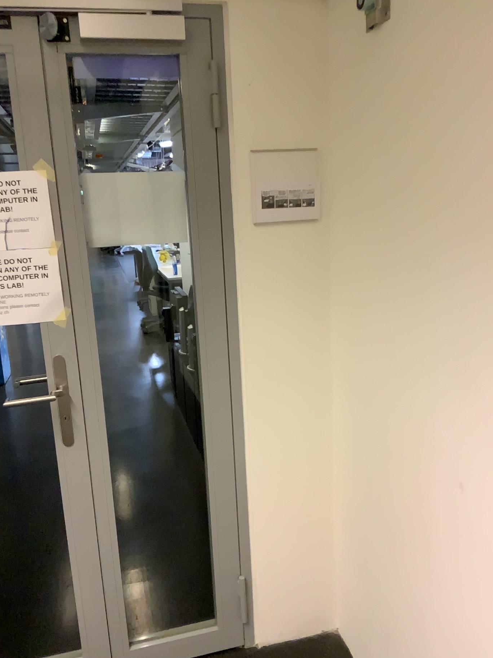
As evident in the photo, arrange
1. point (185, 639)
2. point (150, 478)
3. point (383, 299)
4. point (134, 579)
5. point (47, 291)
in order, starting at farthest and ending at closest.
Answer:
point (150, 478) → point (134, 579) → point (185, 639) → point (47, 291) → point (383, 299)

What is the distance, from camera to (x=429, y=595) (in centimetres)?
145

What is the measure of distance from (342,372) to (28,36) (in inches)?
51.8

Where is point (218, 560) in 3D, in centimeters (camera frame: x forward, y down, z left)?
(198, 79, 10)

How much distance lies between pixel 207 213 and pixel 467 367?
89 cm

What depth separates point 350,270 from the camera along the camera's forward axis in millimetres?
1720

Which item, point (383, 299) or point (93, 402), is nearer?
point (383, 299)

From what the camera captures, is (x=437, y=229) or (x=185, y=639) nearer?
(x=437, y=229)

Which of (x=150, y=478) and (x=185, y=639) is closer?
(x=185, y=639)

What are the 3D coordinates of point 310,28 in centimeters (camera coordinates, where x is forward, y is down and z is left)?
(168, -87, -19)

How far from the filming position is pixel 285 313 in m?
1.84

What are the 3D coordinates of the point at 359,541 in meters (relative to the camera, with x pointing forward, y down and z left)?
(1.88, 0.68, -0.36)

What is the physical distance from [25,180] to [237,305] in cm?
70

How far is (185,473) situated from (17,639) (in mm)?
1378

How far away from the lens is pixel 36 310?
1.67 meters

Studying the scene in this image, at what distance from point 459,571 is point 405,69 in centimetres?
113

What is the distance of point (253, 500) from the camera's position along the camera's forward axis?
1965 mm

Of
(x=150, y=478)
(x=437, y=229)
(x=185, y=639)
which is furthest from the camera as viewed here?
(x=150, y=478)

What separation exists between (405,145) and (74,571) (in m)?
1.57

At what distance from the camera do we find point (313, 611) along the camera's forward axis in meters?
2.11

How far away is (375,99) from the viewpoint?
1461mm

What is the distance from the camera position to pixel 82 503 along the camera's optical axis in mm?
1810

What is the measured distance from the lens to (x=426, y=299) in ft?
4.37
